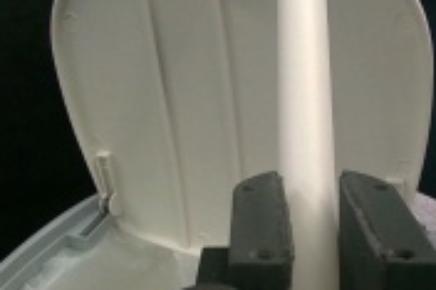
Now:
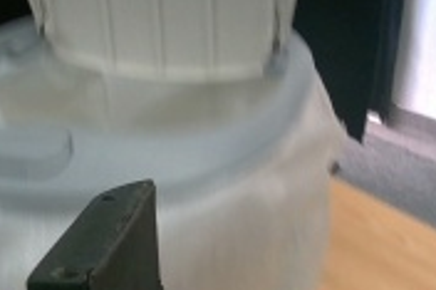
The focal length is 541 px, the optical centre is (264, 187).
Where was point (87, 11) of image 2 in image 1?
[158, 185]
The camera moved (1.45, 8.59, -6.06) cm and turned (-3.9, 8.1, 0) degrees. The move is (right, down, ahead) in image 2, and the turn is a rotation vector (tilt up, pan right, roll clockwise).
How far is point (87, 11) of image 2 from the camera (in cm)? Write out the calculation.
Match in image 1: (158, 185)
Lens distortion: small
With the camera's turn undone = (158, 185) rotated by (3.9, -8.1, 0) degrees = (75, 147)
Disparity in y = 147 - 11 = 136 px
Pixels from centre = 147 - 187 = -40 px
Depth = (focal length * move down - pixels from centre * move ahead) / disparity = (541 * 8.59 - (-40) * (-6.06)) / 136 = (4647.19 - 242.4) / 136 = 4404.79 / 136 = 32.4 cm
